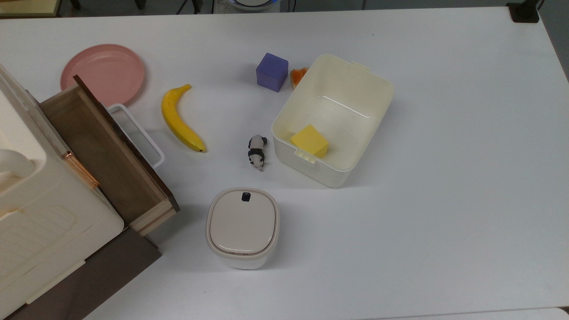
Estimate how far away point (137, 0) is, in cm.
60.3
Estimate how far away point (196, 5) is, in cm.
59.5
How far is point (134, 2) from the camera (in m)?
0.613
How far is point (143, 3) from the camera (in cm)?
62.1
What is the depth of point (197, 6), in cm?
59.8
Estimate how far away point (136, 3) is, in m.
0.609
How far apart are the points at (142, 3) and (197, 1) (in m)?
0.096
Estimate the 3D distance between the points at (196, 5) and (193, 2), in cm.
0.5
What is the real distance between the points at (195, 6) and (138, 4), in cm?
9.2
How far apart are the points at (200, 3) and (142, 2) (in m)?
0.099
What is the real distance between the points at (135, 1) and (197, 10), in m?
0.097
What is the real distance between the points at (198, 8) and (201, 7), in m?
0.005
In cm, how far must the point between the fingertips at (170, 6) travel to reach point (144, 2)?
4.3
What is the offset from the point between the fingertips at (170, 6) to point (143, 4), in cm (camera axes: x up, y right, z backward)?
0.4, -4.3, -0.2
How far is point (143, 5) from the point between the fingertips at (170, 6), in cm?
4.3
